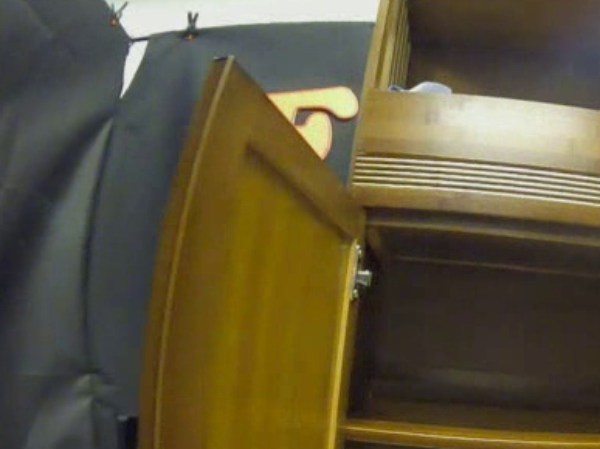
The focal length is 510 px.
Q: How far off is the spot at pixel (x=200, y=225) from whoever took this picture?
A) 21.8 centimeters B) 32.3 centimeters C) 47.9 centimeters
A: A
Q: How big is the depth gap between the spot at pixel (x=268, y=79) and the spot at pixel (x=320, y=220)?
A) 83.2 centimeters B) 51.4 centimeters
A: A
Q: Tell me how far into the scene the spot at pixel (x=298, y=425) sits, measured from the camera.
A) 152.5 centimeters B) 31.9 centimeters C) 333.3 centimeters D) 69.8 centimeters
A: B
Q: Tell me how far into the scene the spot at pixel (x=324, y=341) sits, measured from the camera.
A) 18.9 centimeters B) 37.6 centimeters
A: B
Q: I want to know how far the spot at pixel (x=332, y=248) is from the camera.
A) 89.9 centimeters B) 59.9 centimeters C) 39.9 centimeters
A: C
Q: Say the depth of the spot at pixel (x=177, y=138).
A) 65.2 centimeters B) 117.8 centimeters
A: B
